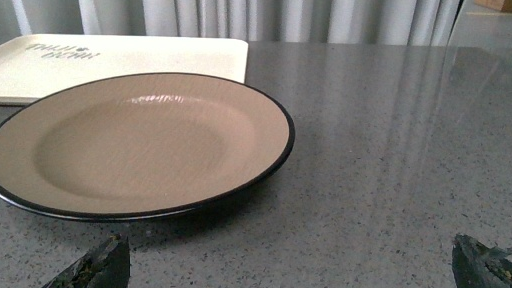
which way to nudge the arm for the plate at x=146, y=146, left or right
left
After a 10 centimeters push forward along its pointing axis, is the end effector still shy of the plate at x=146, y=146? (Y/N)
Y
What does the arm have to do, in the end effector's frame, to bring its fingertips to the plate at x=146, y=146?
9.6 centimeters left / 9.1 centimeters down / 21.9 centimeters forward
